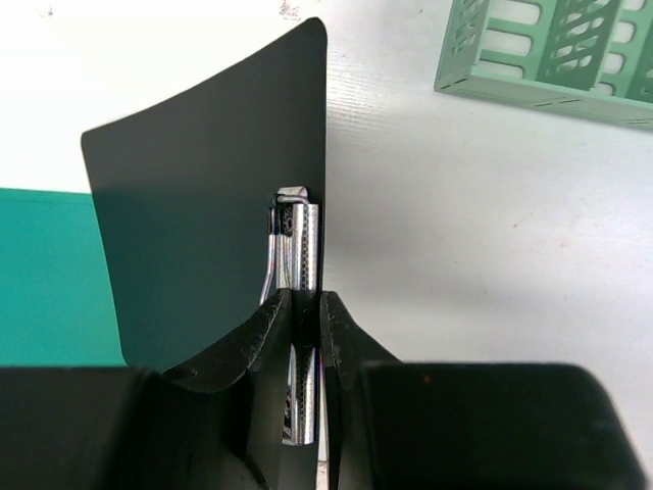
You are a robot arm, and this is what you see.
Would pixel (540, 223) be farther from the viewpoint than pixel (193, 311)?
A) No
B) Yes
B
Would pixel (313, 153) be farther from the viewpoint than pixel (632, 127)?
A) Yes
B) No
B
Would pixel (422, 87) be farther from the viewpoint than pixel (331, 297)?
A) Yes
B) No
A
distance from camera to pixel (88, 106)?
A) 19.6cm
B) 33.8cm
B
